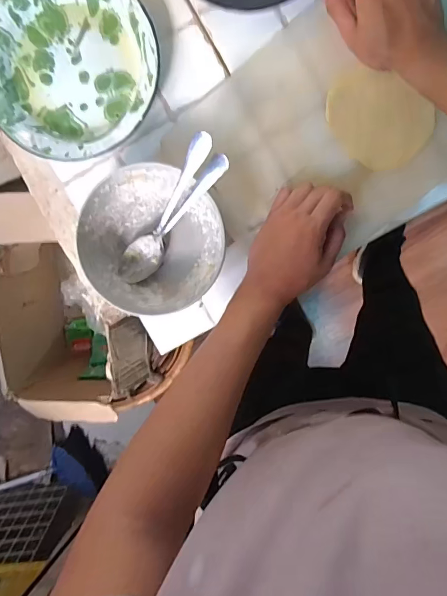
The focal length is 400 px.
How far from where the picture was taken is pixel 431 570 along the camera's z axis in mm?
194

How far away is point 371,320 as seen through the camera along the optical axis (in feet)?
3.115

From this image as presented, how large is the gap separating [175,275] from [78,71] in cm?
27.3

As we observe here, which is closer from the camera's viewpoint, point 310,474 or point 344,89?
point 310,474

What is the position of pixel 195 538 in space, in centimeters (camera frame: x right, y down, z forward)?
(-1.9, 16.8, 30.5)

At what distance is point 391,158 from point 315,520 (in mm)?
377

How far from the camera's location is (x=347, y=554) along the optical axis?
222mm

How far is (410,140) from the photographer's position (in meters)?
0.438

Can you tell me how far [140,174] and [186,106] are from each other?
0.346 ft

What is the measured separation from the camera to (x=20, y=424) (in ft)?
5.430

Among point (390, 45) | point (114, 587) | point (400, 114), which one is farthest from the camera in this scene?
point (400, 114)

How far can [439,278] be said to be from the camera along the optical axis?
1.345m

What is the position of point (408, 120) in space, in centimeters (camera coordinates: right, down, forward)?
(21.0, -20.2, 43.3)

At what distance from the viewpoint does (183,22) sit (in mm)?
449

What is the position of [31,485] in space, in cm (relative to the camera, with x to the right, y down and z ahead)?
(-71.7, 69.4, 162.8)

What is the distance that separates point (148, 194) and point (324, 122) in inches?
8.90

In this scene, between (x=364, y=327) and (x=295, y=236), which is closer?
(x=295, y=236)

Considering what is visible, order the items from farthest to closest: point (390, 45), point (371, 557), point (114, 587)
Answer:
point (390, 45) > point (114, 587) > point (371, 557)

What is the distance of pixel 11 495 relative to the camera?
160.6cm

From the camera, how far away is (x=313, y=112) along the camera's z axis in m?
0.451

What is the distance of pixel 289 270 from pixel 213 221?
0.110 metres

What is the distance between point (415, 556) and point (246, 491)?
0.507 feet
